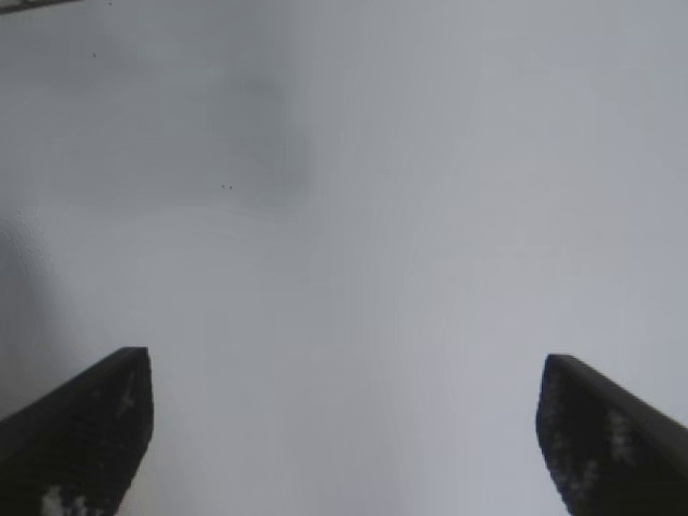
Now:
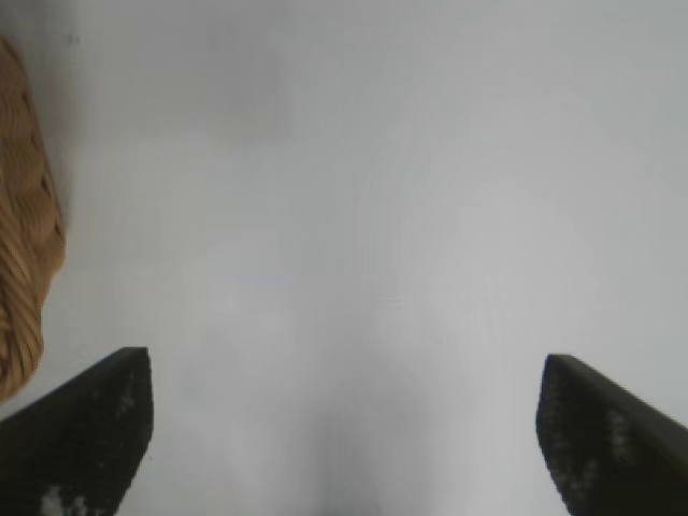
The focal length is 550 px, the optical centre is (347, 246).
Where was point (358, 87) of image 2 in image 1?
[387, 469]
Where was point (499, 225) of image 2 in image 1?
out of view
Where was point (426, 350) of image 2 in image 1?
out of view
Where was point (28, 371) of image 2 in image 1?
out of view
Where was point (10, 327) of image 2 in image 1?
out of view
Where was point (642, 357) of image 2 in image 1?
out of view
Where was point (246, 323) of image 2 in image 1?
out of view
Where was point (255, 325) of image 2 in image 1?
out of view
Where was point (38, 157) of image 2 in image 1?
out of view
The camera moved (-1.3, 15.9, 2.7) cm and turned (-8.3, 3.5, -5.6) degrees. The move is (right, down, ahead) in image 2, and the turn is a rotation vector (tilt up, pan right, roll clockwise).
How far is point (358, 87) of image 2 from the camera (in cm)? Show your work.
Same point in image 1: (387, 469)
Lens distortion: small
Corrected for the turn = (387, 469) rotated by (8.3, -3.5, 5.6) degrees = (335, 382)
Parallax in y = 382 − 87 = 295 px
Pixels from centre = 382 − 246 = 136 px
Depth = (focal length × move down − pixels from centre × move ahead) ÷ parallax = (550 × 15.9 − 136 × 2.7) ÷ 295 = (8745 − 367.2) ÷ 295 = 8377.8 ÷ 295 = 28.4 cm
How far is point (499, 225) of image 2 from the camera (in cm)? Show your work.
Same point in image 1: out of view, so can't triangulate
Depth by eye ≈ 30.8 cm
